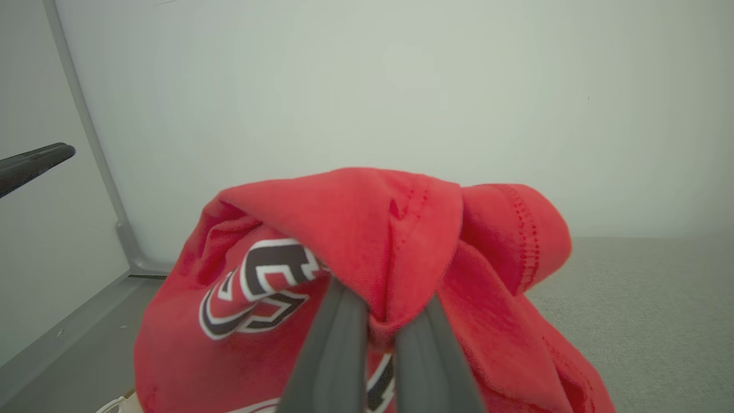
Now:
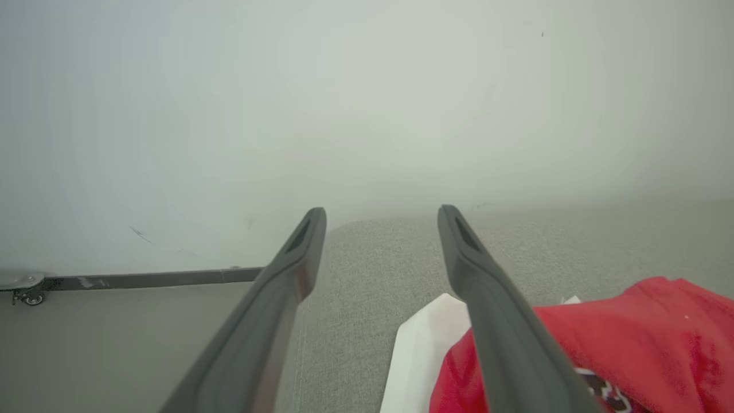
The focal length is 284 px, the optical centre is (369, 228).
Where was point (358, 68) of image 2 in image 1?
[438, 154]
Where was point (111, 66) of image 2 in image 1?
[275, 152]
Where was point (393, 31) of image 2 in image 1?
[464, 130]
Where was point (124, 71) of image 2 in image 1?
[283, 156]
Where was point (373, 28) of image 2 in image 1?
[449, 129]
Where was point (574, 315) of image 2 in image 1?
moved
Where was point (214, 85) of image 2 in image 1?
[337, 165]
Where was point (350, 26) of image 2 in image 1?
[433, 128]
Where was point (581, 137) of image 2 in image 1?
[630, 204]
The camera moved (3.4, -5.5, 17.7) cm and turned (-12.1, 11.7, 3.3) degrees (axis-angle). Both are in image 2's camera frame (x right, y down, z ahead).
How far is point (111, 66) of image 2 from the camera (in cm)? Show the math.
Match in image 1: (275, 152)
Lens distortion: too large to triangulate
Depth by eye ≈ 48.0 cm
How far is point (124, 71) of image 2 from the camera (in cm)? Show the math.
Match in image 1: (283, 156)
Lens distortion: too large to triangulate
Depth by eye ≈ 48.7 cm
